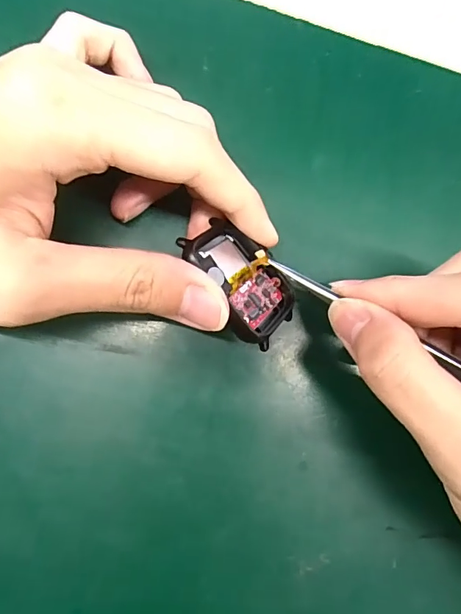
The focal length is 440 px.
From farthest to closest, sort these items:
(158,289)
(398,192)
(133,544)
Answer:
(398,192)
(133,544)
(158,289)

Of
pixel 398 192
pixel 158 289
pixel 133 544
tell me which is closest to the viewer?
pixel 158 289

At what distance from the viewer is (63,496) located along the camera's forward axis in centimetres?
17.5

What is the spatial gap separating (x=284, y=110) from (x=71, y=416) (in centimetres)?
15.9

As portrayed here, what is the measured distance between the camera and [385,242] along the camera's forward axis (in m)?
0.196

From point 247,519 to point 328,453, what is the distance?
43mm

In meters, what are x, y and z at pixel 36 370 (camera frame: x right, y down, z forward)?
(-0.078, 0.025, 0.177)

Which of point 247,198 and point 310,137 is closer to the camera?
point 247,198

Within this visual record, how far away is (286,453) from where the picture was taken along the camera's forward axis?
0.602 ft

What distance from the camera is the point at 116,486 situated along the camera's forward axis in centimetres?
17.7

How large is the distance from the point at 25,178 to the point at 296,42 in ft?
0.466

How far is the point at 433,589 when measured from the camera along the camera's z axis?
184 mm

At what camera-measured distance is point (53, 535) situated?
0.570 feet

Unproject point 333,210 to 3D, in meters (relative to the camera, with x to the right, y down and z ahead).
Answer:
(0.045, -0.043, 0.194)

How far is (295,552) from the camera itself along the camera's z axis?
180 millimetres

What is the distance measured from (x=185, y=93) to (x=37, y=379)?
13.4 cm

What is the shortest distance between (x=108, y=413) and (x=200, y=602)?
0.084m

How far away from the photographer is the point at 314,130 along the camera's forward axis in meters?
0.196

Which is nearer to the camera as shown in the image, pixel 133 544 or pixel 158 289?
pixel 158 289

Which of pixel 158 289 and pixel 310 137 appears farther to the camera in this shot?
pixel 310 137

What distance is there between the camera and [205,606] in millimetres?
177

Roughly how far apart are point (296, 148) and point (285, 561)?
0.572 ft

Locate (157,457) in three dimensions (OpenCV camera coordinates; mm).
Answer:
(-30, 61, 179)
